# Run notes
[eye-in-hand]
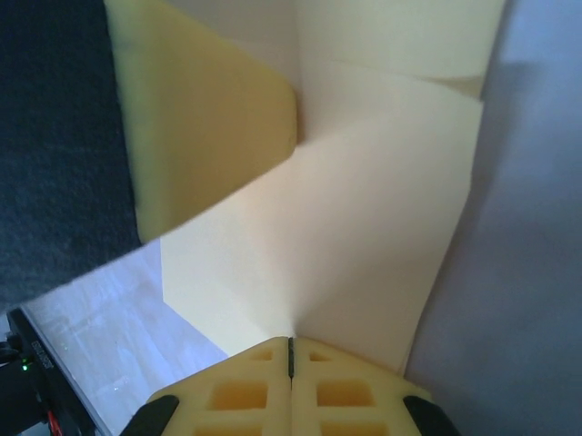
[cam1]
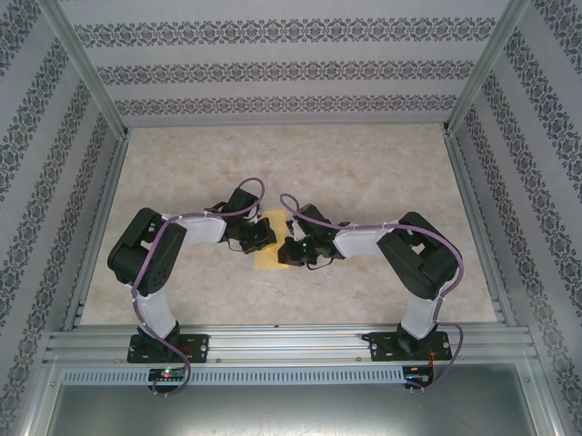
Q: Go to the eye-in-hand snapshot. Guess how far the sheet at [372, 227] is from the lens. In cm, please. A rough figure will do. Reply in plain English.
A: The distance between the lens and the sheet at [372, 227] is 7 cm.
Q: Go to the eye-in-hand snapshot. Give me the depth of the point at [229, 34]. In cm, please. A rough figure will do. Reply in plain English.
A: Measured from the camera, the point at [229, 34] is 9 cm away.
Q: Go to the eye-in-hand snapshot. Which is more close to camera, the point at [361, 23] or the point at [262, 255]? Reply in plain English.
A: Between the point at [361, 23] and the point at [262, 255], the one that comes first in depth is the point at [361, 23].
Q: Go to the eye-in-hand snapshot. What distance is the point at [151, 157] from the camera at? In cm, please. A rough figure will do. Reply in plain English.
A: Looking through the camera, the point at [151, 157] is about 5 cm away.
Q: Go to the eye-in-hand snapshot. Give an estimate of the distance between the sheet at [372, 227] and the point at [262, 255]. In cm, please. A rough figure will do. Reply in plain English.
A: As the crow flies, the sheet at [372, 227] to the point at [262, 255] is 4 cm.
